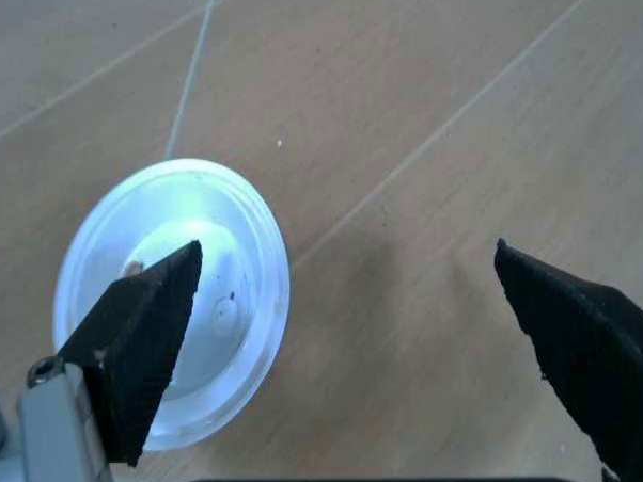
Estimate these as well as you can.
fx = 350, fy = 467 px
Of pixel 386,470 and pixel 95,158, the one nearer the lens is pixel 386,470.
The direct distance between pixel 386,470 and pixel 147,309 works out to 11.3 cm.
The nearer to the camera, of pixel 130,426 and pixel 516,410, is pixel 130,426.
Looking through the camera, pixel 340,66 is about 22.1 cm away.
